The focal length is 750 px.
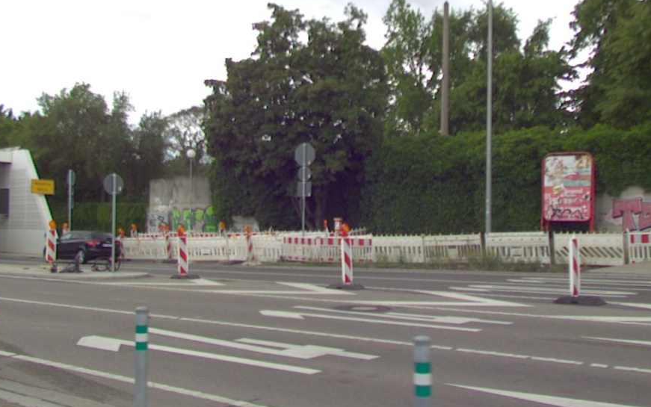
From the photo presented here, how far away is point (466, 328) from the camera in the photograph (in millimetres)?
10431

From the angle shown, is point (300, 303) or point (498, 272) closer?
point (300, 303)

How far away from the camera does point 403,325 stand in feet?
35.2

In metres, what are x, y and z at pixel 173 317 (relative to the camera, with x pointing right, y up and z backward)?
(-2.45, -1.80, -12.01)

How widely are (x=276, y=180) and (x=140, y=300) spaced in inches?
889

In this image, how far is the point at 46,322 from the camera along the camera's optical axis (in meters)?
11.6

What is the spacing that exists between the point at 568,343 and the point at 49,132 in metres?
53.1

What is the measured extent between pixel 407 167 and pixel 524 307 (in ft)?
66.1

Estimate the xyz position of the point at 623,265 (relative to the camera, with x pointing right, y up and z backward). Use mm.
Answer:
(8597, -1736, -21626)

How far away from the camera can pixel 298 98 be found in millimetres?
32635

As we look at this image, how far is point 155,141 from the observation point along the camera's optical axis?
57307 mm

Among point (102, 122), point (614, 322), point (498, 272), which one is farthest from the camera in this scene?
point (102, 122)

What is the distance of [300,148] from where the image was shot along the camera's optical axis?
33.9 metres

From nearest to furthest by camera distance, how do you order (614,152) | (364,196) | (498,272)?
(498,272)
(614,152)
(364,196)

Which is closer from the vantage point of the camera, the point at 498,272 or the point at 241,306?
the point at 241,306

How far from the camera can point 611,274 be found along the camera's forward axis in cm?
2117

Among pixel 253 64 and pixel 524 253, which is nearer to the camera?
pixel 524 253

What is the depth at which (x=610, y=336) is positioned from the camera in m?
9.62

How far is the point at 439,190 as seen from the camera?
3294 cm

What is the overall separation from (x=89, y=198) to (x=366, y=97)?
1307 inches

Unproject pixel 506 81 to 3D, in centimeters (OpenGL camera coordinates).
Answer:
(1037, 681, -4306)

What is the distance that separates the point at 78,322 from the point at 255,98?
22705 millimetres

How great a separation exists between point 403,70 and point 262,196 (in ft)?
73.7
